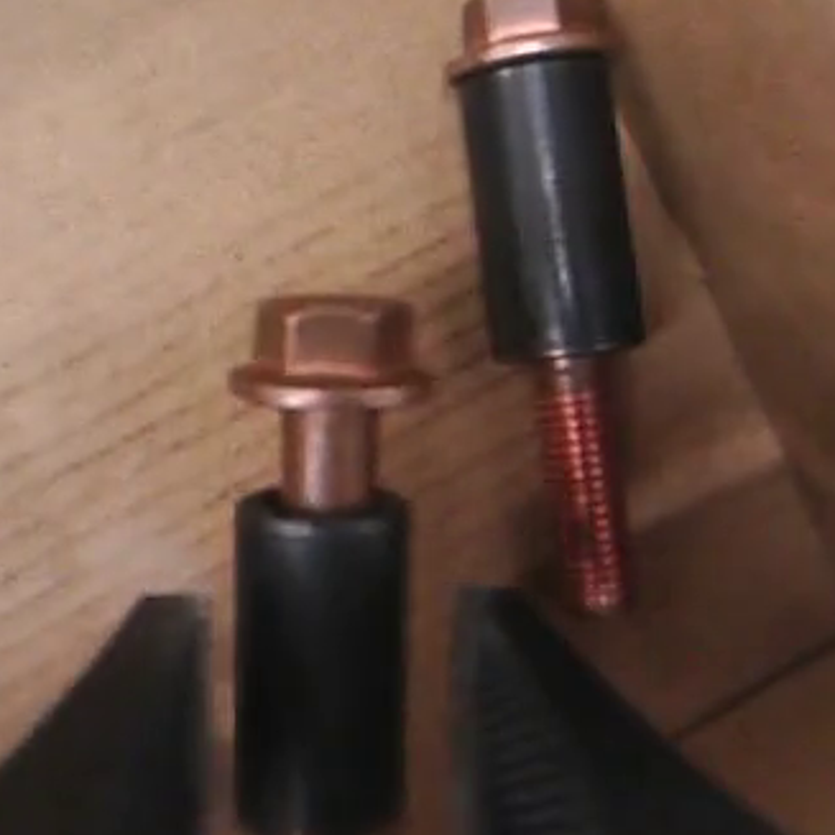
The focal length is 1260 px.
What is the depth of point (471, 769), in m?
0.108
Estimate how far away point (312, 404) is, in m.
0.107
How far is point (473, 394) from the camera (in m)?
0.160
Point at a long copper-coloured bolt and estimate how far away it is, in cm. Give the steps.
Location: (532, 67)
Endpoints: (485, 306), (637, 286)
Size in pixels = √((637 − 485)² + (306 − 286)²) = 153 px
Physical size ≈ 1.8 cm
Depth = focal length × physical size ÷ size in pixels = 1260 × 1.8 ÷ 153 = 14.8 cm
